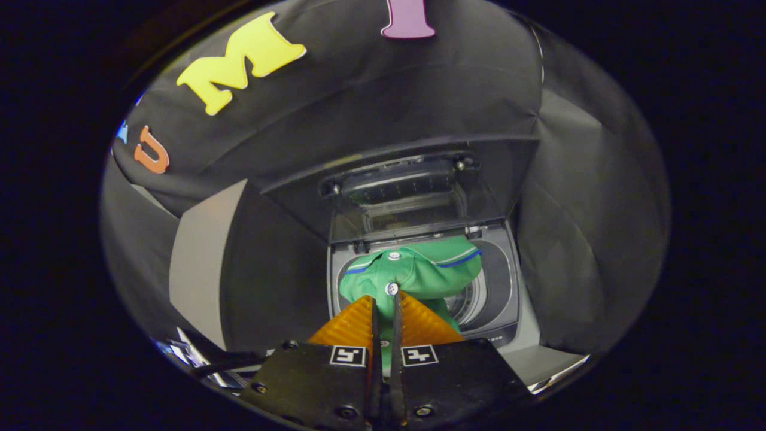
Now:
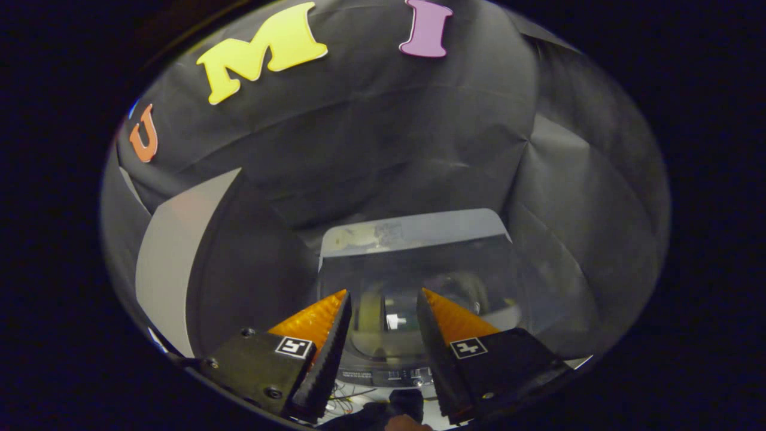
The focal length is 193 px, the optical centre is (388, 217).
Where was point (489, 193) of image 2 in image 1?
[504, 167]
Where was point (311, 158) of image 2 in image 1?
[320, 146]
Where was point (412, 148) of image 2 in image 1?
[419, 126]
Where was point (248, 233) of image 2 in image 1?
[265, 234]
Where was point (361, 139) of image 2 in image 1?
[366, 123]
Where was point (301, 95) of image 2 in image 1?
[295, 92]
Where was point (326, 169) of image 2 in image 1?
[337, 154]
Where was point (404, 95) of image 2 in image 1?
[400, 77]
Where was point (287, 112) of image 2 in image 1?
[286, 109]
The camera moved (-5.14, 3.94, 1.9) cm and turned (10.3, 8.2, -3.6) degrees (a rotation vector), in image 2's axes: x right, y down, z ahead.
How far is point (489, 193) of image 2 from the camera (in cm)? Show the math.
Match in image 1: (504, 167)
Lens distortion: too large to triangulate
Estimated depth ≈ 70.0 cm
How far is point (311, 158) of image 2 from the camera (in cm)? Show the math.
Match in image 1: (320, 146)
Lens distortion: too large to triangulate
Estimated depth ≈ 62.1 cm
